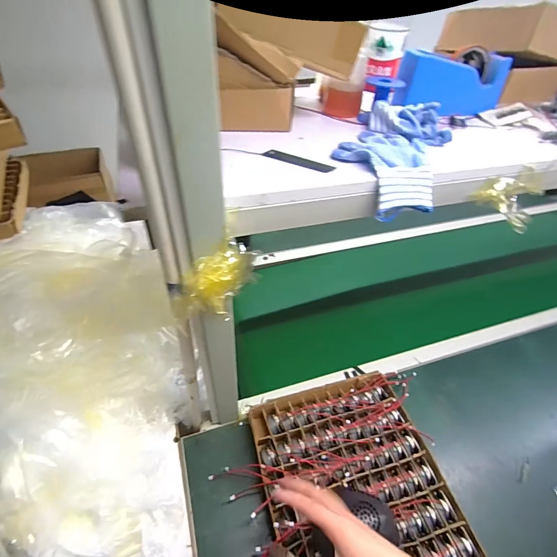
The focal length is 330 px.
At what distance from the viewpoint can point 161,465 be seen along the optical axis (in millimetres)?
561

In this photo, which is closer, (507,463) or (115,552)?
(115,552)

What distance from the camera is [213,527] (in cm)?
57.1

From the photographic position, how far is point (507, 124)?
60.4 centimetres

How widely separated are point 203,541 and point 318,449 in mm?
244

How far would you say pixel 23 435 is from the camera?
455 millimetres

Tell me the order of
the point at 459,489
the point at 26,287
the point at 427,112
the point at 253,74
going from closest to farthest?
the point at 253,74 < the point at 427,112 < the point at 26,287 < the point at 459,489

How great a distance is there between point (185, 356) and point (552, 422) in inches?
31.62

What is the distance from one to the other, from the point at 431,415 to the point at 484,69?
0.70 meters

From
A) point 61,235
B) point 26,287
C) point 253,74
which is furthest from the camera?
point 61,235

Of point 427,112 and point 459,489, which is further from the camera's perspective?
point 459,489

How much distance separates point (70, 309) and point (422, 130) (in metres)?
0.67

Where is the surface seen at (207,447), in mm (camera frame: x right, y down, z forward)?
(-142, 338, 670)

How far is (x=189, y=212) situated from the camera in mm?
325

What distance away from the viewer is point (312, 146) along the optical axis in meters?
0.49

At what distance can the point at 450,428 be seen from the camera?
2.327 feet

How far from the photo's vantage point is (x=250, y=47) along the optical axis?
16.41 inches

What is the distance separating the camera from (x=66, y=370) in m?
0.59

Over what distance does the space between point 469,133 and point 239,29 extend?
16.45 inches

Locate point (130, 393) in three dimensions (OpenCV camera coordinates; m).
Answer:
(-0.284, 0.221, 0.641)

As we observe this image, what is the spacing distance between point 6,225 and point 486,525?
1091 millimetres

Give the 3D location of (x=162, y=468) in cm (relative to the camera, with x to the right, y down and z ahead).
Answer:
(-19.5, 31.8, 55.9)

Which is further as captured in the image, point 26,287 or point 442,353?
point 442,353
